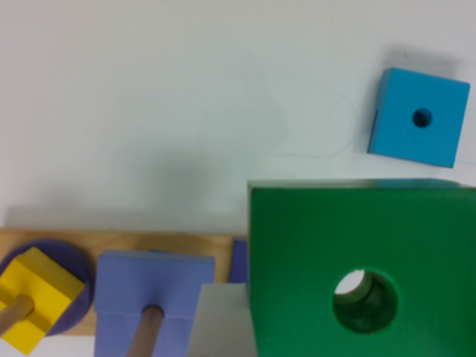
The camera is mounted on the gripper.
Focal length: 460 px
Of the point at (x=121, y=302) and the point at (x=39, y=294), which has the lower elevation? It's the point at (x=39, y=294).
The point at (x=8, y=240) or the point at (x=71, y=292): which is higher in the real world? It's the point at (x=71, y=292).
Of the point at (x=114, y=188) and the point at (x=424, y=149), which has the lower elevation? The point at (x=114, y=188) is lower.
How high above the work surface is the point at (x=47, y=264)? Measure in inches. It's 2 inches up.
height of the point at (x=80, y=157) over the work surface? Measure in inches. It's 0 inches up.
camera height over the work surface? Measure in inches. The camera is at 15 inches.
